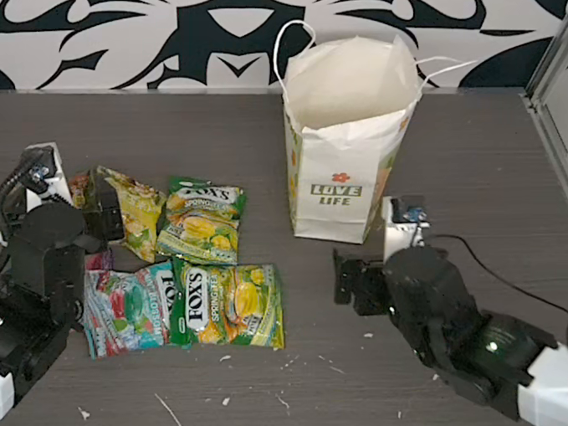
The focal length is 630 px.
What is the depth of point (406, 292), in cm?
61.4
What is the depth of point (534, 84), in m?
1.261
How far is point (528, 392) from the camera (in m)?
0.543
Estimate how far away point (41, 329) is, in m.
0.589
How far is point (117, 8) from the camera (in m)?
1.137
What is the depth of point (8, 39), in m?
1.187
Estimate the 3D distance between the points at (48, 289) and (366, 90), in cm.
64.3
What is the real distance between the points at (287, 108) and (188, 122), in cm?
38.5
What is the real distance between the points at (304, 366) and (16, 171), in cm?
55.1
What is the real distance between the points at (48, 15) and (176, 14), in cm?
23.2
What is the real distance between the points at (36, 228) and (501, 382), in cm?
44.0
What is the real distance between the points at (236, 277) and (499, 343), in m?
0.429
